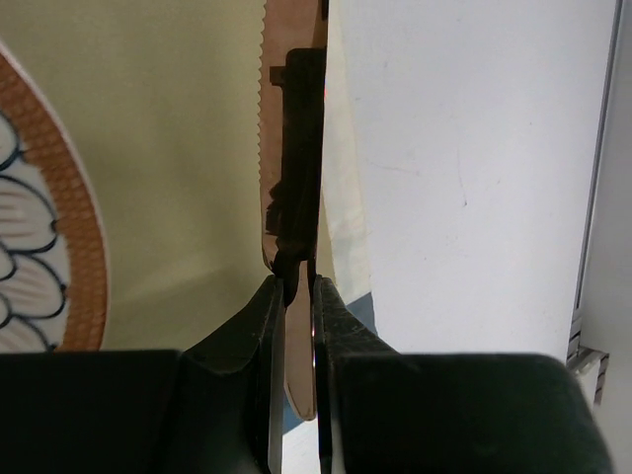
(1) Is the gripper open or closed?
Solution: Closed on an object
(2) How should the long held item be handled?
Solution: Grip it firmly at one end and keep its serrated edge away from people and other things.
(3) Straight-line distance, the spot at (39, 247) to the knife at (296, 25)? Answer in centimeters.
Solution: 9.9
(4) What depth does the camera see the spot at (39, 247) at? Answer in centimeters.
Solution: 11.6
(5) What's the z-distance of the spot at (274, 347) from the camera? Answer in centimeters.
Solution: 8.1
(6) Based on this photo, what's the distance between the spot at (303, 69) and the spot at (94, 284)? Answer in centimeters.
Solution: 8.7
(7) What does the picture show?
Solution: A black gripper holds a long, flat, shiny object with a serrated edge above a white surface partly covered by beige material, with a brown-rimmed, petal-patterned round shape at the left.
